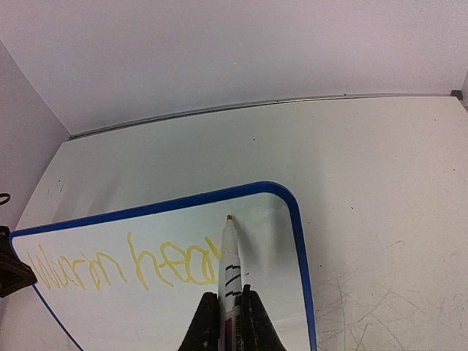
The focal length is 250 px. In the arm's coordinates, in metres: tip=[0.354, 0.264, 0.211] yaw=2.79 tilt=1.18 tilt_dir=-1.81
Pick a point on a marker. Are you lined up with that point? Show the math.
Marker: at (229, 287)
Going straight down, the gripper lands at: (270, 326)
Offset right in the picture ≈ 0.001 m
Offset up in the picture ≈ 0.004 m
Picture right, in the arm's axes = (cos(yaw), sin(yaw)) = (cos(2.79), sin(2.79)) = (-0.939, 0.344)
Picture up, in the arm's axes = (-sin(yaw), cos(yaw)) = (-0.344, -0.939)
Move = offset right × picture right + offset up × picture up = 0.001 × (-0.939, 0.344) + 0.004 × (-0.344, -0.939) = (-0.002, -0.003) m
Target = tip + move = (0.354, 0.264) + (-0.002, -0.003) = (0.352, 0.261) m
Length of the move = √((-0.002)² + (-0.003)²) = 0.004 m
Lined up (within 0.02 m)? 0.004 < 0.02, so yes
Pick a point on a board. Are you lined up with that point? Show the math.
Board: at (124, 276)
Going straight down, the gripper lands at: (270, 326)
Offset right in the picture ≈ -0.109 m
Offset up in the picture ≈ 0.036 m
Picture right, in the arm's axes = (cos(yaw), sin(yaw)) = (cos(2.79), sin(2.79)) = (-0.939, 0.344)
Picture up, in the arm's axes = (-sin(yaw), cos(yaw)) = (-0.344, -0.939)
Move = offset right × picture right + offset up × picture up = -0.109 × (-0.939, 0.344) + 0.036 × (-0.344, -0.939) = (0.090, -0.071) m
Target = tip + move = (0.354, 0.264) + (0.090, -0.071) = (0.444, 0.193) m
Length of the move = √(0.090² + (-0.071)²) = 0.115 m
Lined up (within 0.02 m)? 0.115 ≥ 0.02, so no
